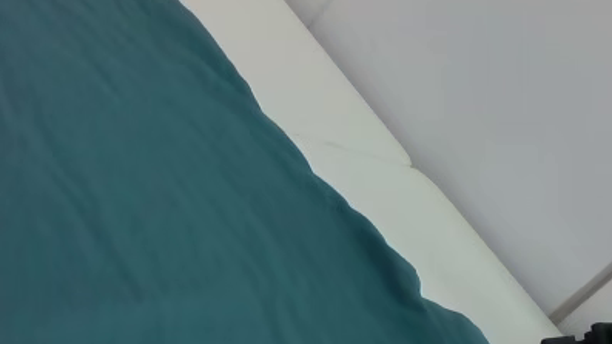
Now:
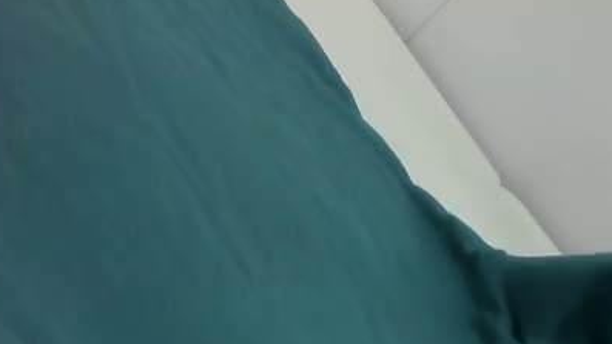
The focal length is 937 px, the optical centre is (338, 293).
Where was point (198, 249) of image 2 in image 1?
[77, 267]
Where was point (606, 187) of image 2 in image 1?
[515, 163]
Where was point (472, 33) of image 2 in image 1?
[374, 15]
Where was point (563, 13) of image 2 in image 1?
out of view
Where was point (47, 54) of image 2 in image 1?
out of view
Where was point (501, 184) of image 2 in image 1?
[413, 166]
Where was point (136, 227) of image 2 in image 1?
[6, 251]
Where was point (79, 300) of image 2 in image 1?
out of view
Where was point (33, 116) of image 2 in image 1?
out of view
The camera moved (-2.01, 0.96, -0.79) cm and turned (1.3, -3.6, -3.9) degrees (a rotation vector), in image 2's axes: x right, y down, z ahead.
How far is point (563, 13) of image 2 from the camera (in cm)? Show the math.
Same point in image 1: out of view, so can't triangulate
Depth ≈ 85.2 cm
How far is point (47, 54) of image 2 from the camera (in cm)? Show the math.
Same point in image 1: out of view, so can't triangulate
Depth ≈ 38.8 cm
